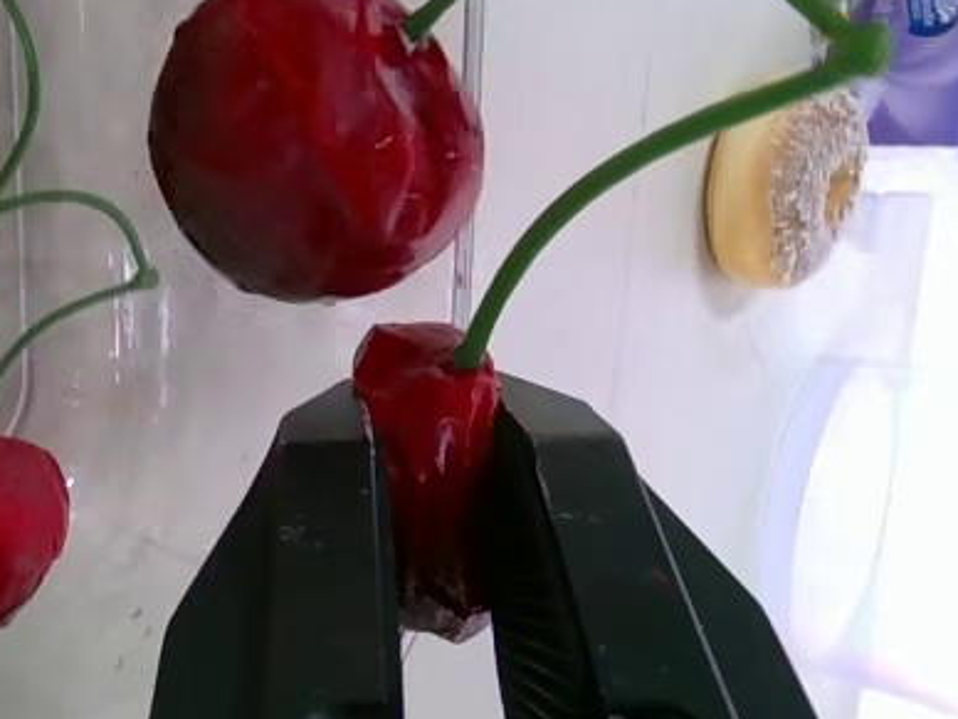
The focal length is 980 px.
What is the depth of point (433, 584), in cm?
8.5
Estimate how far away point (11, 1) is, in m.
0.151
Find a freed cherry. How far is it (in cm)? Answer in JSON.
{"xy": [317, 142], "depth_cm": 8.2}
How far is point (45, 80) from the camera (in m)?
0.157
